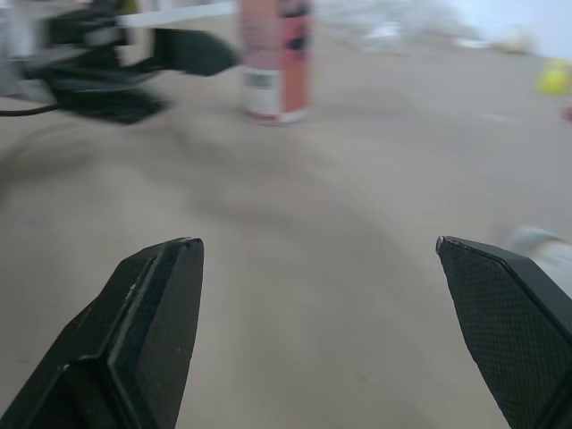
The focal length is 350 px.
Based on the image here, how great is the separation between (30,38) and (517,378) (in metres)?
0.297

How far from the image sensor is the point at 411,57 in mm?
545

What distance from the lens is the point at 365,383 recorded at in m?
0.132

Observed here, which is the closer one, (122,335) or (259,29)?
(122,335)

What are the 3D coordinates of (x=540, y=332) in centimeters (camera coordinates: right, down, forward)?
(4.5, 2.1, 6.2)

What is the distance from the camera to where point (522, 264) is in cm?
7.4

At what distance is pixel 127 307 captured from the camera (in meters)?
0.062

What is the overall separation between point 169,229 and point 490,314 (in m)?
0.201

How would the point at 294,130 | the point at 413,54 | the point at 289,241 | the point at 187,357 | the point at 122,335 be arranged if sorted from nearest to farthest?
1. the point at 122,335
2. the point at 187,357
3. the point at 289,241
4. the point at 294,130
5. the point at 413,54

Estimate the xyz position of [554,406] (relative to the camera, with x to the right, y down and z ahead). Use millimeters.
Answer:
(47, 33, 60)

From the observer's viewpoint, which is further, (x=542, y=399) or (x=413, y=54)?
(x=413, y=54)

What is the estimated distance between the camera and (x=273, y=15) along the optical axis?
290 mm

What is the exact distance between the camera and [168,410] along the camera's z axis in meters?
0.067

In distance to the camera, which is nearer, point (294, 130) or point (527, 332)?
point (527, 332)

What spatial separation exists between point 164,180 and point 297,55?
164 millimetres

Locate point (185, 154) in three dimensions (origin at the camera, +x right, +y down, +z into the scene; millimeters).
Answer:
(-90, -54, 312)

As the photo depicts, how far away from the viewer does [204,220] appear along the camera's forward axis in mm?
242

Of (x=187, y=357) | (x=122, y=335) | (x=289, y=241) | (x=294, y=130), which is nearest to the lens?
(x=122, y=335)

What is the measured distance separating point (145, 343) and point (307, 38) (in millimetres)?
319

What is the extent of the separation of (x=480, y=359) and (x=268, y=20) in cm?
29.6

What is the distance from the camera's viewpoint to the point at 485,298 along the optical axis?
79mm

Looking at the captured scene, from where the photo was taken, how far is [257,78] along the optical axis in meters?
0.328

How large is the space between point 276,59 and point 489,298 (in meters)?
0.290
